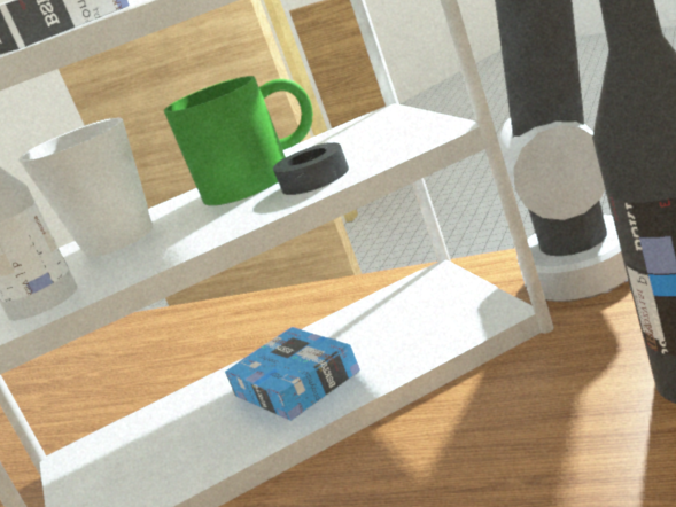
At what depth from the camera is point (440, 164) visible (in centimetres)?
68.8

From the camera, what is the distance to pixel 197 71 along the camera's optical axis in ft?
5.655

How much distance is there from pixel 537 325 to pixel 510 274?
0.126 m

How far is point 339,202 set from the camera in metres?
0.667

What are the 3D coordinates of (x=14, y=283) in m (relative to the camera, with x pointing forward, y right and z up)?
(0.634, -0.215, -0.020)

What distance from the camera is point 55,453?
823mm

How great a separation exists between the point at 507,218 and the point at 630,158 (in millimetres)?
186

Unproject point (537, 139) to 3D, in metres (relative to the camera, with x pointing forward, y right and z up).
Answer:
(0.732, 0.159, 0.091)

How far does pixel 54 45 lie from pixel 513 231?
357 millimetres

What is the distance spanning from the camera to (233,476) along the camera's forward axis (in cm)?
68.9

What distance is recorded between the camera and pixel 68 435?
2.921 ft

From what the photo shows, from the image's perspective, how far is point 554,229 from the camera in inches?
30.64

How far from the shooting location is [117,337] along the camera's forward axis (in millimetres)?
1079

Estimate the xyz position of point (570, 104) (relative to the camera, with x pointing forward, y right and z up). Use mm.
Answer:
(739, 188, 120)

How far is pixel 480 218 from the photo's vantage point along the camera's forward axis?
2.835 meters
